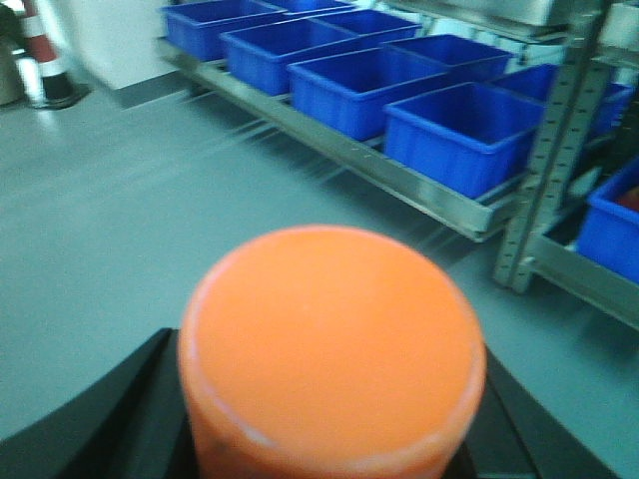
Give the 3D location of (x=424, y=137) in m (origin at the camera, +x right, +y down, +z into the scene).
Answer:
(0.332, -0.225, 1.375)

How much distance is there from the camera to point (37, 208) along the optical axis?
188.4cm

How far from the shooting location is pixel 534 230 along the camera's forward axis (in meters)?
1.330

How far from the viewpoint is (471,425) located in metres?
0.082

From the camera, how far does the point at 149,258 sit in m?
1.664

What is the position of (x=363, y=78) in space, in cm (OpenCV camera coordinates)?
(22.8, -54.7, 193.6)

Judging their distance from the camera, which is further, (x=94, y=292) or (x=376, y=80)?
(x=376, y=80)

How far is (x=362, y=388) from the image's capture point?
0.075 metres

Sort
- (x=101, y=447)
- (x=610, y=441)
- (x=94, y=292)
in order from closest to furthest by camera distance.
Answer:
(x=101, y=447), (x=610, y=441), (x=94, y=292)

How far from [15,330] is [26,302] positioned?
4.29 inches

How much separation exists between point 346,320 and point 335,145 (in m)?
1.618

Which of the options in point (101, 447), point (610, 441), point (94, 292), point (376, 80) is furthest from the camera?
point (376, 80)

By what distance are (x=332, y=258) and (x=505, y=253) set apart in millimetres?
1480

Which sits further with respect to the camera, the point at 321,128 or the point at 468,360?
the point at 321,128

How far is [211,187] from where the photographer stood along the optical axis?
6.540ft

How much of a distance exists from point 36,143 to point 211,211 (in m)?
0.998

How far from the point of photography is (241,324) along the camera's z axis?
8.3 cm

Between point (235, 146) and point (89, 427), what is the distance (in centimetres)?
224.5

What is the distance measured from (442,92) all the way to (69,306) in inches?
52.06

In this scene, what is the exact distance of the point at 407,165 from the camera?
1470 millimetres

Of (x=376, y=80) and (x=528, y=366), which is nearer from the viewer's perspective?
(x=528, y=366)

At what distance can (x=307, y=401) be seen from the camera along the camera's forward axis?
0.073 metres

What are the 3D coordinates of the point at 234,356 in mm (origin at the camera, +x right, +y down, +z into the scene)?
(-11, 22, 78)
